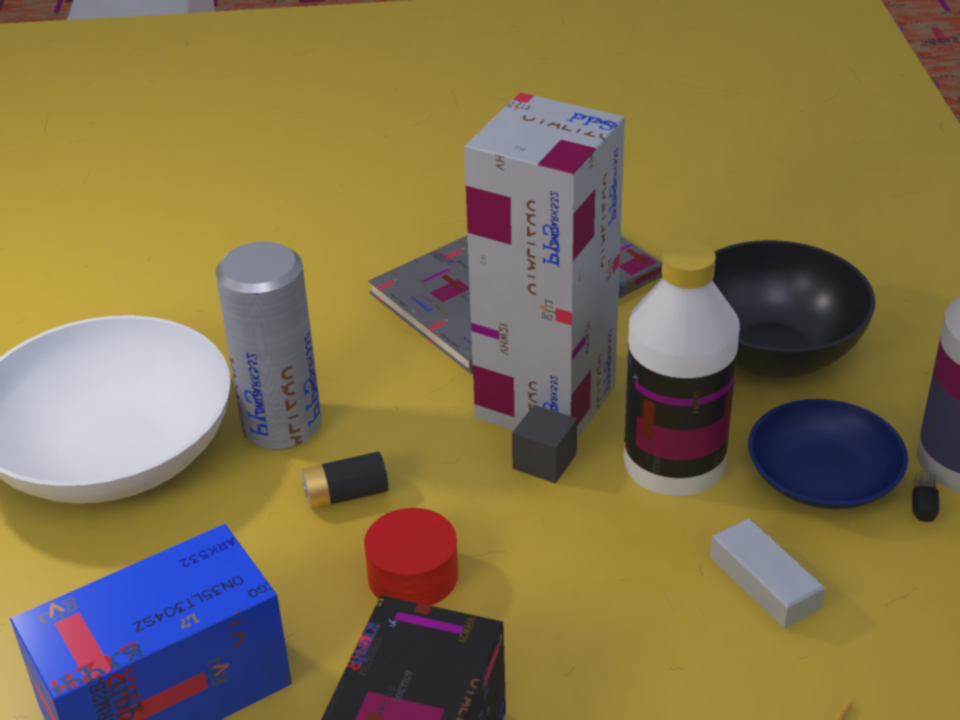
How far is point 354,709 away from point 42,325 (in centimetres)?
49.3

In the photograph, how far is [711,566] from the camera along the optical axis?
895 millimetres

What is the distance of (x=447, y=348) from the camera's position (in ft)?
3.47

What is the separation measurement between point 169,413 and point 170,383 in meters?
0.02

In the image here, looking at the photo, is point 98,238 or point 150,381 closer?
point 150,381

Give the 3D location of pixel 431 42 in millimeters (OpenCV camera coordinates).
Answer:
(-46, -301, 1430)

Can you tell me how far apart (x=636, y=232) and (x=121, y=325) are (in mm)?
401

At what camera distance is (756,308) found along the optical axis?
1.08m

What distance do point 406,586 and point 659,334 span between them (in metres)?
0.21

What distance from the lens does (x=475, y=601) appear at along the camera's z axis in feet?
2.88

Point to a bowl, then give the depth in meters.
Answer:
[792,305], 1.076 meters

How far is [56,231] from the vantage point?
1.20 metres

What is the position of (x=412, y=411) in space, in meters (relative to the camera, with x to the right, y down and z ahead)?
(-0.045, 0.035, 1.013)

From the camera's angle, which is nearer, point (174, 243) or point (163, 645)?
point (163, 645)

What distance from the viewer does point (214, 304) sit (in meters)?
1.11

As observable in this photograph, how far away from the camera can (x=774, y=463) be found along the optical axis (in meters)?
0.95

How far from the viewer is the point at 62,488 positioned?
0.90 meters

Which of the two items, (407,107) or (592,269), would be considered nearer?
(592,269)
